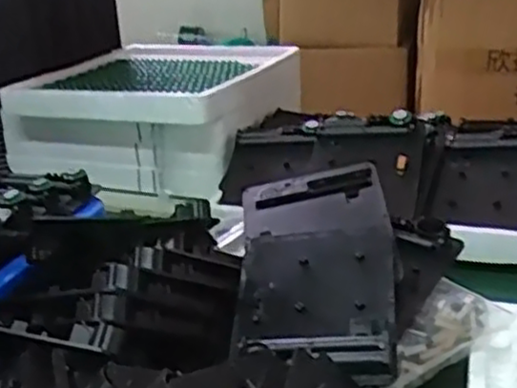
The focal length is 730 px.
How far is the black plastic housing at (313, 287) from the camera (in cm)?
54.1
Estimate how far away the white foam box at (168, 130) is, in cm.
96.6
